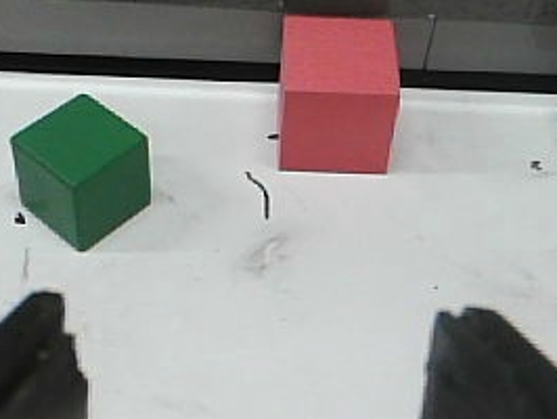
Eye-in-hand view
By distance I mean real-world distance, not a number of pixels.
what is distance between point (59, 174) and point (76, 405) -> 37.9 centimeters
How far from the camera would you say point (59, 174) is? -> 48.1 centimeters
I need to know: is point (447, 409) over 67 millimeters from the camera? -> Yes
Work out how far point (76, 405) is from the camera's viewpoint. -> 11.2 centimeters
